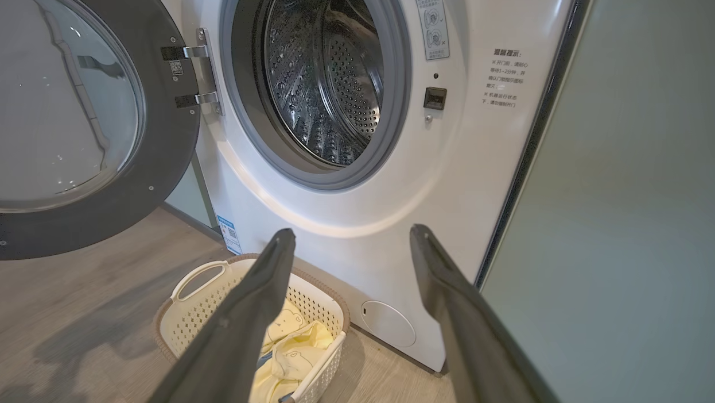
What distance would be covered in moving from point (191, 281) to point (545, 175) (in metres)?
0.549

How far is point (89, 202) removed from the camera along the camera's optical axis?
0.406 metres

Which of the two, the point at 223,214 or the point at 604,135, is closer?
the point at 604,135

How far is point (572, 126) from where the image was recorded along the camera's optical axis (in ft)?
0.763

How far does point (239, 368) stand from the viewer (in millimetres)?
63

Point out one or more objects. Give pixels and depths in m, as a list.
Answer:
- washing machine (343,222): 0.465 m

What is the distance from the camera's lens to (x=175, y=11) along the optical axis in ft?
1.399

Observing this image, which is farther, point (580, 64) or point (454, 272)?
point (580, 64)

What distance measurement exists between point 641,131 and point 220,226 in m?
0.765

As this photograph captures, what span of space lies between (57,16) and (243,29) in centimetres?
22.6

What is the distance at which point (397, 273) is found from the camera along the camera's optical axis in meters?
0.430

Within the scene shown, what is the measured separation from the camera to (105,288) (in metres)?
0.673

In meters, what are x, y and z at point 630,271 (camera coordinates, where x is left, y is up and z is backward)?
(-0.258, -0.066, -0.260)

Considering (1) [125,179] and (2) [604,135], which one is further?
(1) [125,179]

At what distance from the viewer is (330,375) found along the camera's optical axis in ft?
1.527

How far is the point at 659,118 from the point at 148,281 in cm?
94.1

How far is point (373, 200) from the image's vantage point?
411 mm

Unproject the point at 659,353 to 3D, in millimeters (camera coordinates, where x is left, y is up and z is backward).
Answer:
(-316, -159, -279)
